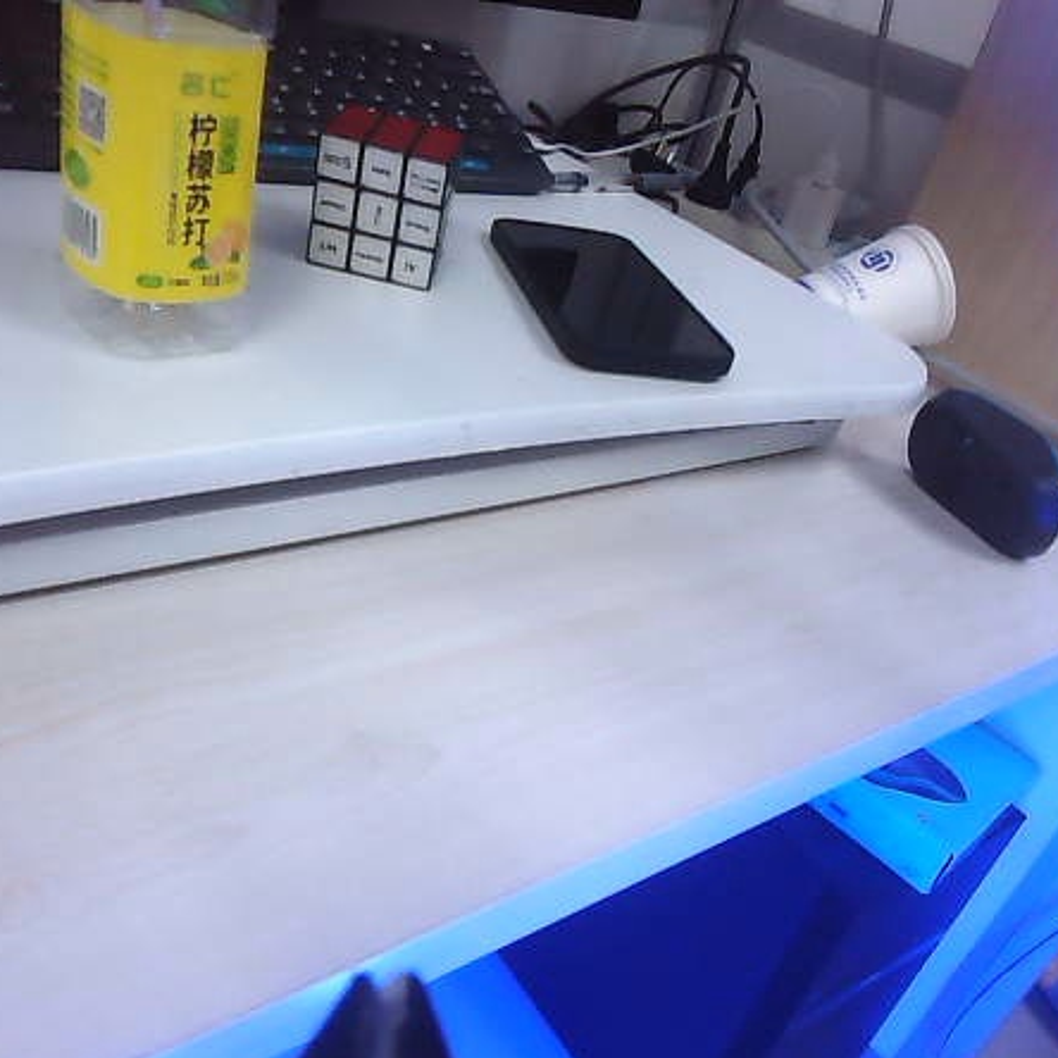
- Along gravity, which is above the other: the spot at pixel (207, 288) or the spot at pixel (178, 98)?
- The spot at pixel (178, 98) is higher.
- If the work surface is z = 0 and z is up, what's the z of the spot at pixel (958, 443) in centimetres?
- It's 3.8 cm up.
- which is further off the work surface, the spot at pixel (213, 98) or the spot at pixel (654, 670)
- It's the spot at pixel (213, 98).
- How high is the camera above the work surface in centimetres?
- The camera is at 24.0 cm.
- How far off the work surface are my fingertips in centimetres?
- I'd estimate 15.4 cm.
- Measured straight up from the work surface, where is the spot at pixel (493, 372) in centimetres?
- It's 5.8 cm up.
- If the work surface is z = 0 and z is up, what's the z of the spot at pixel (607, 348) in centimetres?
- It's 6.8 cm up.
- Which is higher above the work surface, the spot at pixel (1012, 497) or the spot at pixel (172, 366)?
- It's the spot at pixel (172, 366).
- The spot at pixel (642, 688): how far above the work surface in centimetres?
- It's 0.0 cm up.
